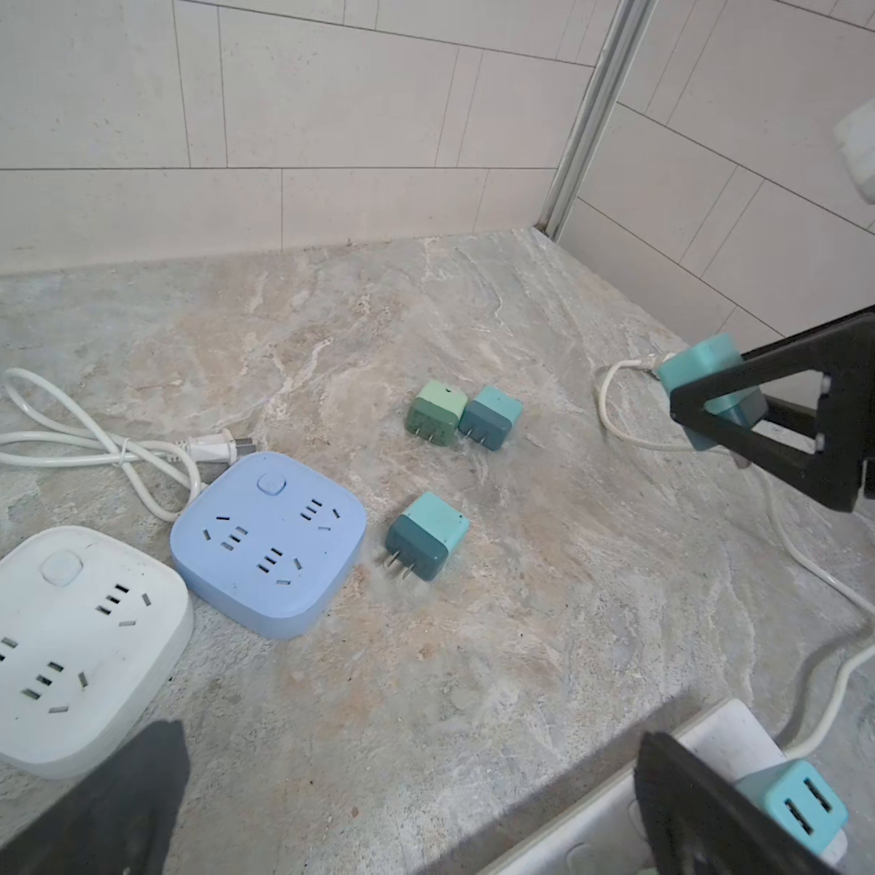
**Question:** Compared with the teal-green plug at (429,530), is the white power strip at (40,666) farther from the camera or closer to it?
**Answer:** closer

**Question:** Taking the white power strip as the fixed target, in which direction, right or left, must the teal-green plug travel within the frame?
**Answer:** left

